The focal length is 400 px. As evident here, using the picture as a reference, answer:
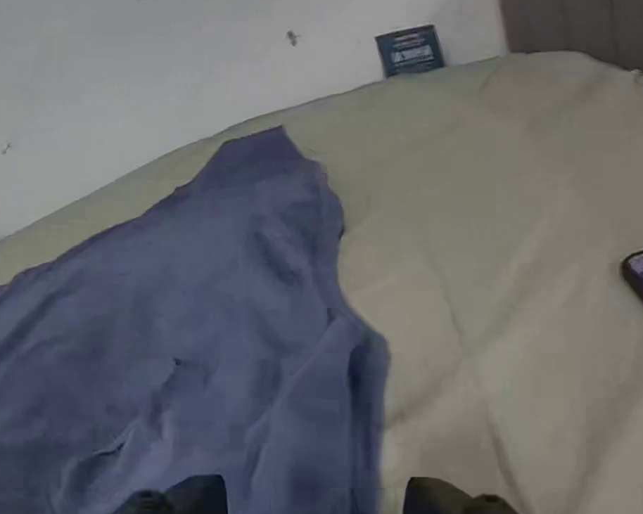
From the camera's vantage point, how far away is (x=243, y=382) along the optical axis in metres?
0.242

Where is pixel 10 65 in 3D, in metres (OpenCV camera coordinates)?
(-0.948, -0.633, 0.912)

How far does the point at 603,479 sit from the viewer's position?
0.142 metres

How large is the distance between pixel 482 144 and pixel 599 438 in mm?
368

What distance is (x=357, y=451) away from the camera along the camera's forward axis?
0.192 m

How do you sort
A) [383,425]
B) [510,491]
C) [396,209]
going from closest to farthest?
[510,491]
[383,425]
[396,209]

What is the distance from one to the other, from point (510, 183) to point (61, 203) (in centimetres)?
132.5

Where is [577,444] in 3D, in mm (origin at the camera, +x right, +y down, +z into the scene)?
(133, 92, 161)

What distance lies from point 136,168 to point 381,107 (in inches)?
30.93

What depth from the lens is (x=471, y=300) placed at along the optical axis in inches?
10.32

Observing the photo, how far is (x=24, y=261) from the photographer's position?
0.711 m

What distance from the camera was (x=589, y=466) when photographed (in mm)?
150

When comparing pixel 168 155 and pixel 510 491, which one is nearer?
pixel 510 491

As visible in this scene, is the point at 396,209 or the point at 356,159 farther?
the point at 356,159

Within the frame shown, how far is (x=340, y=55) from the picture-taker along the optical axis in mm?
1042

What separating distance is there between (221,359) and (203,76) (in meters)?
0.996

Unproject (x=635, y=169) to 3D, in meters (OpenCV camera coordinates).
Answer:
(0.315, -0.099, 0.319)

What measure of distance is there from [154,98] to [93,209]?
1.318 feet

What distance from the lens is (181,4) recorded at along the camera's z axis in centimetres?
92.1

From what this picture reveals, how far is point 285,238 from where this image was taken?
35.5 centimetres

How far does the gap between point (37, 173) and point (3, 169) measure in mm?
152

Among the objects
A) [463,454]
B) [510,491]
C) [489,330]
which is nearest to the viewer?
[510,491]

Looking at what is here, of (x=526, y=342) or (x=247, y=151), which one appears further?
(x=247, y=151)
